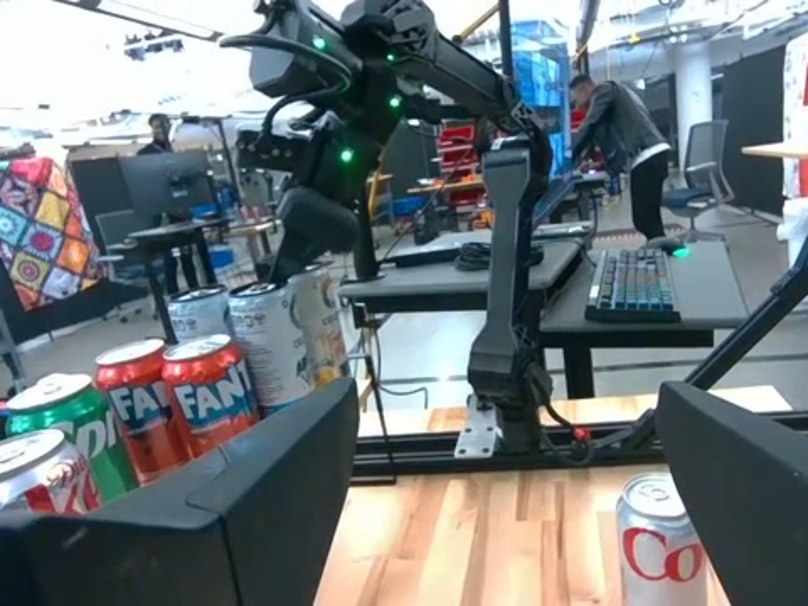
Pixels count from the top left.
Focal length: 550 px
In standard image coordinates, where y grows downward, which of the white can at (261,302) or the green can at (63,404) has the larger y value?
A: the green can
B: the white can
A

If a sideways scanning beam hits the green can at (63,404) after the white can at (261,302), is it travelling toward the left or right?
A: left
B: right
A

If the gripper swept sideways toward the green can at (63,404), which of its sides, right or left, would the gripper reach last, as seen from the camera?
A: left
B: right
A

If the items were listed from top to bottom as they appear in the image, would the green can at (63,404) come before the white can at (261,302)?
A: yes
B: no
B

